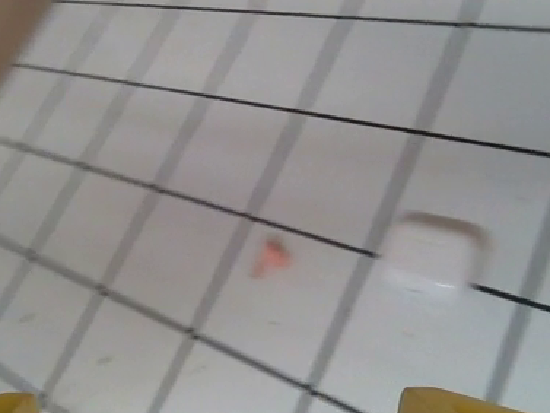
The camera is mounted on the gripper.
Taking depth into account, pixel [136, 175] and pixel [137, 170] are 6 millimeters apart.
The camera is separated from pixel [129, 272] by 472 millimeters.
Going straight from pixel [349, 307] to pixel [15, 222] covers 349 millimeters.
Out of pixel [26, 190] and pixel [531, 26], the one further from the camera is pixel [26, 190].
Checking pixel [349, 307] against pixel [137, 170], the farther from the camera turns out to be pixel [137, 170].
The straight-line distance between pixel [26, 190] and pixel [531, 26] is 470 millimeters.
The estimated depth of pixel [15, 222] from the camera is 550 millimeters.
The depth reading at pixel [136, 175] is 518 millimeters.
